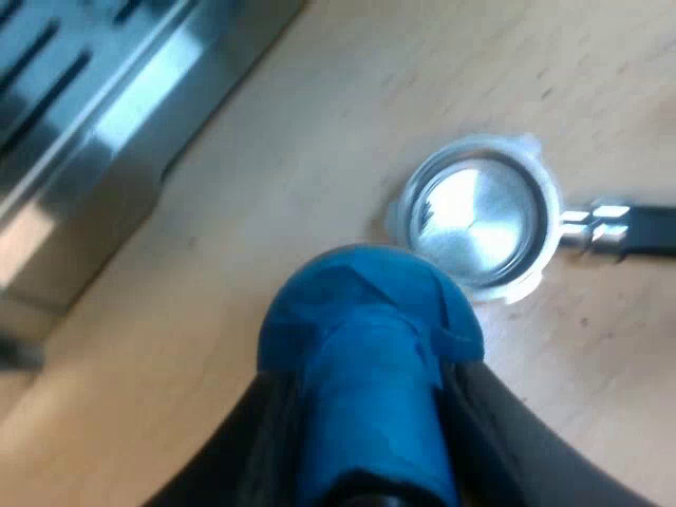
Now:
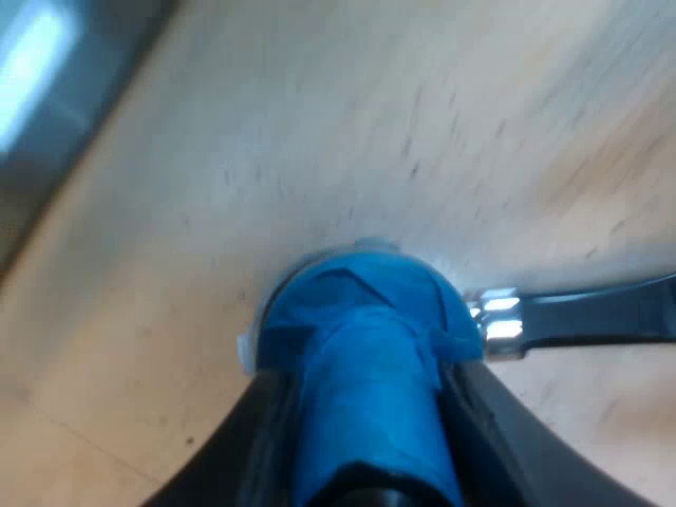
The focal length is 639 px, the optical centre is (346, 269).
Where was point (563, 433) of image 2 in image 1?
[651, 331]
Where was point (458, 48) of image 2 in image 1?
out of view
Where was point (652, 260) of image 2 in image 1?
out of view
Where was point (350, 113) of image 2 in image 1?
[497, 38]
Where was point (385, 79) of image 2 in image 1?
[530, 14]
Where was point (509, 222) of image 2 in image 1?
[624, 147]
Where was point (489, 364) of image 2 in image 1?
[593, 265]
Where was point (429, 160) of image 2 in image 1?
[560, 86]
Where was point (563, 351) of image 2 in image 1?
[658, 262]
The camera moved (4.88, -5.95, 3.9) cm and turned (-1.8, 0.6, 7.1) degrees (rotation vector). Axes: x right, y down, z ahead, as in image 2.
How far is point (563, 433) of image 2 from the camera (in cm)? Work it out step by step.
Match in image 1: (651, 331)
Lens distortion: small
With the camera's turn undone = (651, 331) rotated by (1.8, -0.6, -7.1) degrees = (646, 273)
Disparity in y = 273 - 433 = -160 px
Pixels from centre = 273 - 269 = 4 px
Depth = (focal length * move down - pixels from centre * move ahead) / disparity = (639 * (-5.95) - 4 * 3.9) / (-160) = (-3802.05 - 15.6) / (-160) = -3817.65 / (-160) = 23.9 cm
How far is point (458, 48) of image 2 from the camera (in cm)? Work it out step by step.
Match in image 1: out of view, so can't triangulate
Estimated depth ~ 24.8 cm
